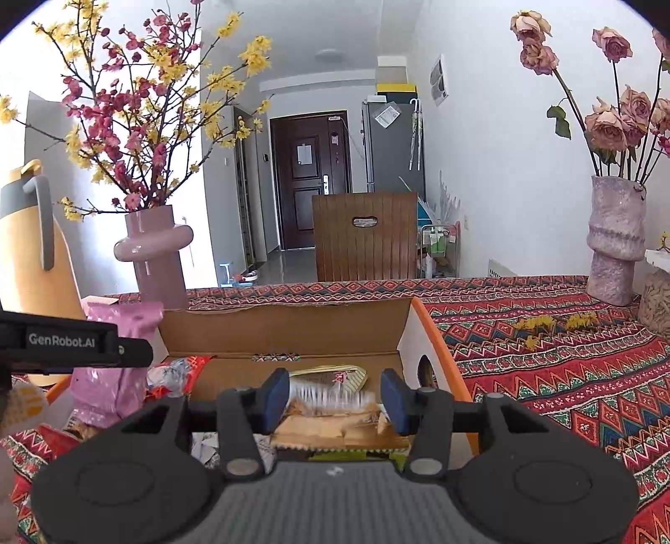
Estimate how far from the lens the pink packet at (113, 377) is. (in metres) 0.154 m
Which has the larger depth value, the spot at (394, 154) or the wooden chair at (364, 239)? the spot at (394, 154)
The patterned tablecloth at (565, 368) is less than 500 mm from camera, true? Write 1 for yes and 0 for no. 1
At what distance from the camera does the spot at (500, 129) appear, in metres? 1.068 m
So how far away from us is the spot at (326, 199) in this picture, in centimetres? 112.9 cm
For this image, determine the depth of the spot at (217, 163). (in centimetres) 272.4 cm
